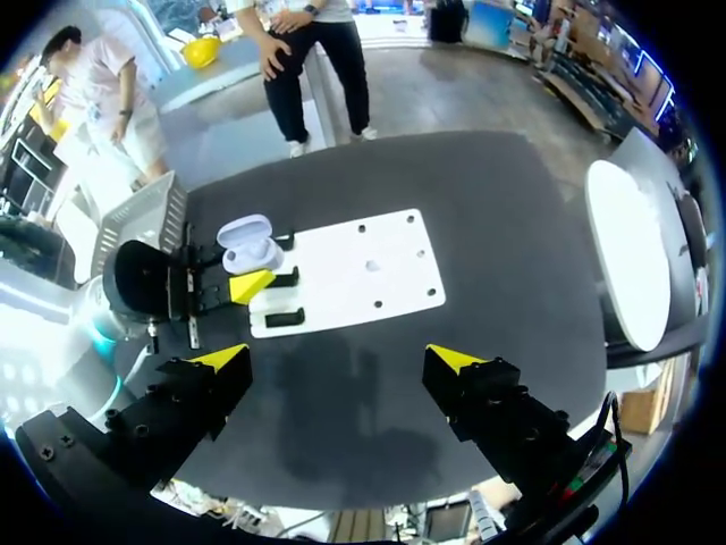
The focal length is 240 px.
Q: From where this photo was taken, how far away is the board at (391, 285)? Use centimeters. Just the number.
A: 34.5
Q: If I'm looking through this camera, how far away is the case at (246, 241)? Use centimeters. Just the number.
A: 18.9
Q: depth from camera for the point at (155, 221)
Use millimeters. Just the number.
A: 449
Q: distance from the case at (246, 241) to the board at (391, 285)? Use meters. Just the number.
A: 0.221
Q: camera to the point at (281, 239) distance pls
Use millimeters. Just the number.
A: 363
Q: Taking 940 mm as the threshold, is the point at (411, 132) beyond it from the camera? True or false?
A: True
